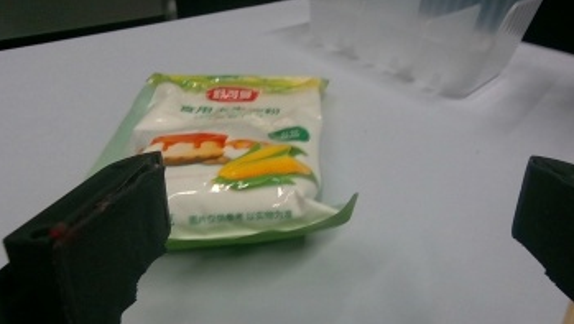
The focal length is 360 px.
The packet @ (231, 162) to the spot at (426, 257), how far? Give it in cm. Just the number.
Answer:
12
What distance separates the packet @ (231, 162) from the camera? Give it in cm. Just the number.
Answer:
18
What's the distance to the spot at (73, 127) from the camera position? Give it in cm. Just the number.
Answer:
27
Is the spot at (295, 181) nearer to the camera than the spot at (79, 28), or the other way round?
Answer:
spot at (295, 181)
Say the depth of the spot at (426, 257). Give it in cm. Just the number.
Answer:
19
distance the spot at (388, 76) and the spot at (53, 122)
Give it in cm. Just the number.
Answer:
31
